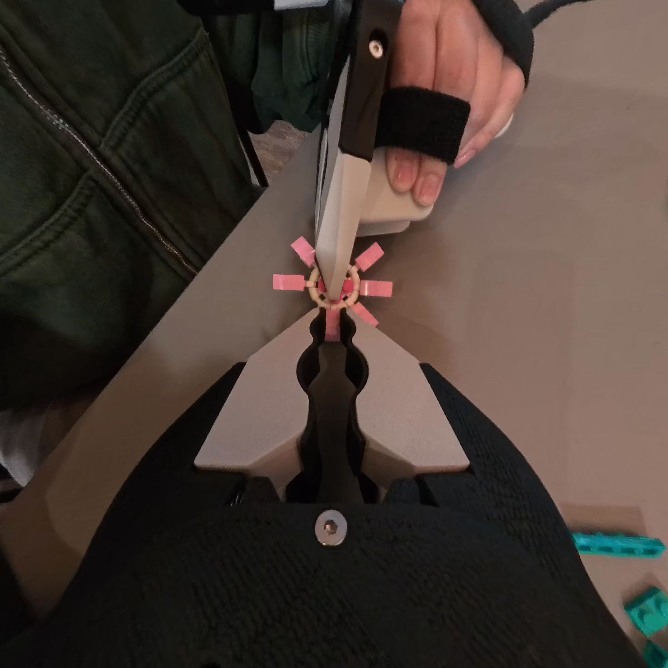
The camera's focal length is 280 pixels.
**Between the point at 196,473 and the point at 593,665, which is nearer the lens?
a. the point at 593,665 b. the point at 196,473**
a. the point at 593,665

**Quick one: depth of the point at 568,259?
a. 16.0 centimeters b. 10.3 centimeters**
a. 16.0 centimeters

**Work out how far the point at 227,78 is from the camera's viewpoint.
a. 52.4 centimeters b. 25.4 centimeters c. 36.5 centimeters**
b. 25.4 centimeters

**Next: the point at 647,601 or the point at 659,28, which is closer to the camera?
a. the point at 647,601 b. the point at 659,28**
a. the point at 647,601

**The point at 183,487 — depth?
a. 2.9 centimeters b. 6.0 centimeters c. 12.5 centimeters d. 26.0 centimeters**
b. 6.0 centimeters

